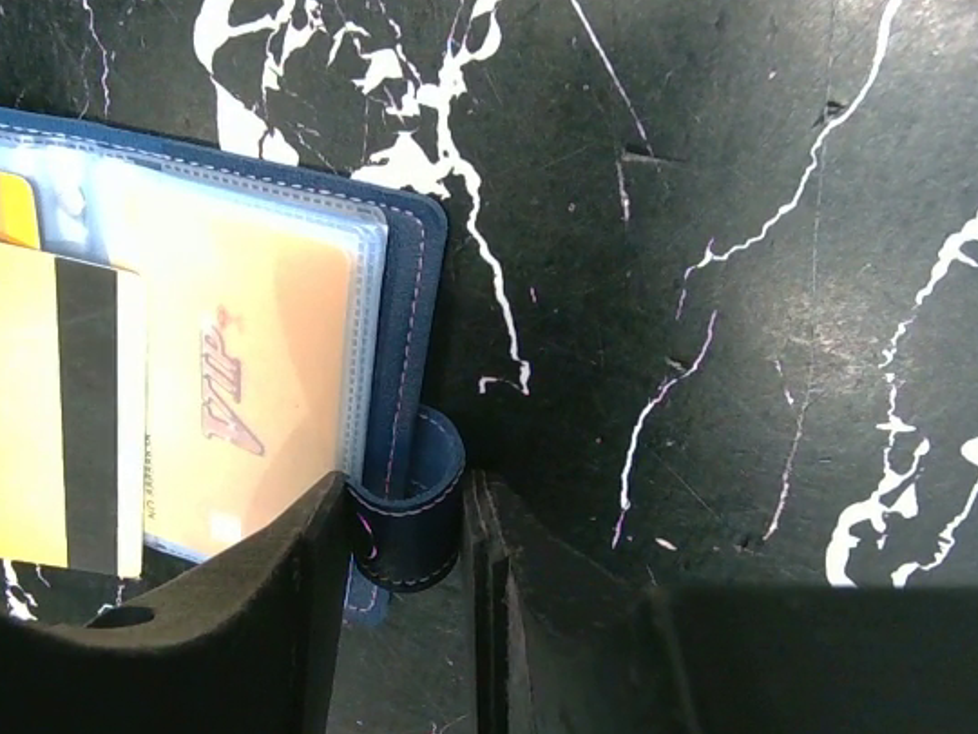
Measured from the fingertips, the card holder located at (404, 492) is 0.3 cm away.
